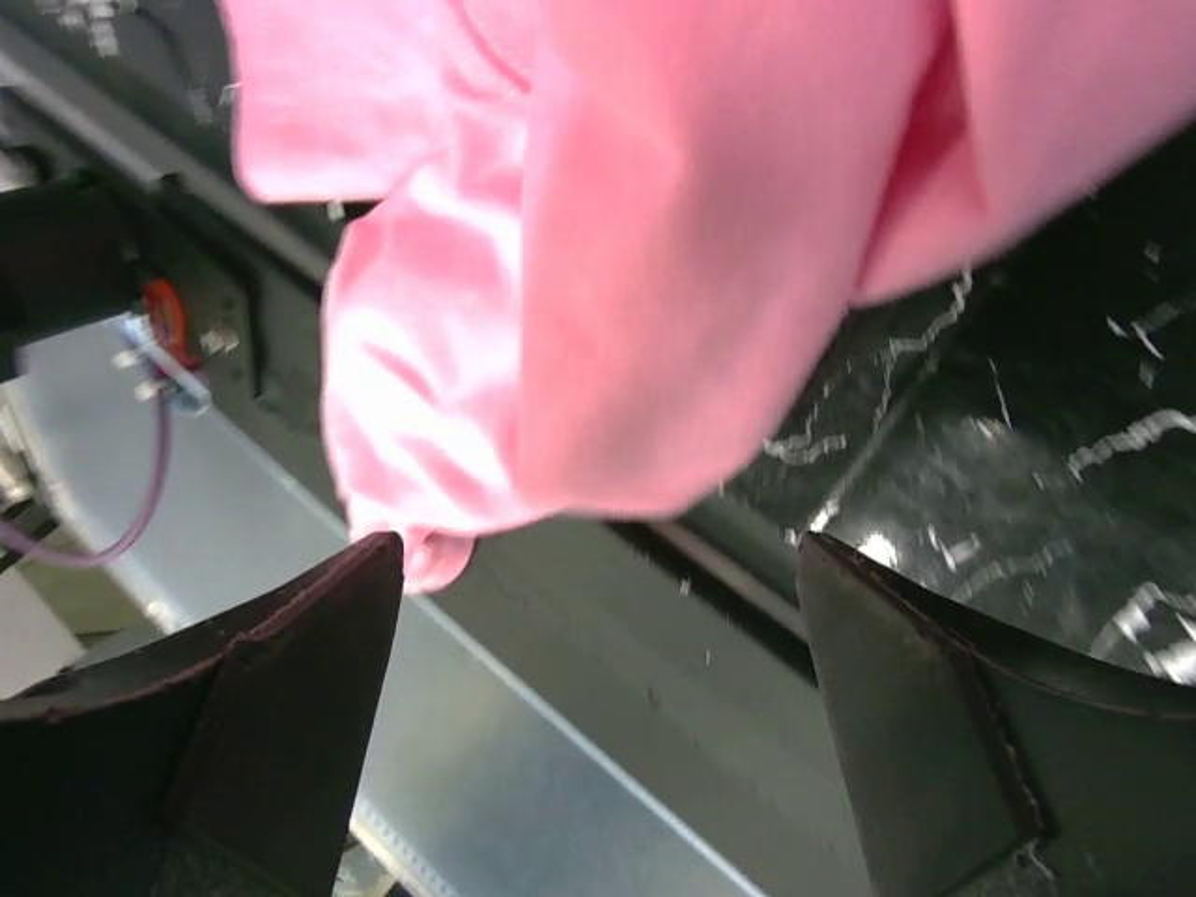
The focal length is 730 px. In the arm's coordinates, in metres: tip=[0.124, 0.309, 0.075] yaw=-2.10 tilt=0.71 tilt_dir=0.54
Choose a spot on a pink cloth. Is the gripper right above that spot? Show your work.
Pink cloth: pixel (645, 197)
Spot straight below the gripper: (645, 511)
Gap right in the picture ≈ 0.011 m
Gap up in the picture ≈ 0.070 m
Picture right, in the arm's axes = (cos(yaw), sin(yaw)) = (cos(-2.10), sin(-2.10)) = (-0.505, -0.863)
Picture up, in the arm's axes = (-sin(yaw), cos(yaw)) = (0.863, -0.505)
Move = gap right * picture right + gap up * picture up = 0.011 * (-0.505, -0.863) + 0.070 * (0.863, -0.505) = (0.055, -0.045) m
Goal = tip + move = (0.124, 0.309) + (0.055, -0.045) = (0.179, 0.264) m
Length of the move = sqrt(0.055^2 + (-0.045)^2) = 0.071 m
Lined up (within 0.02 m)? 0.071 >= 0.02, so no
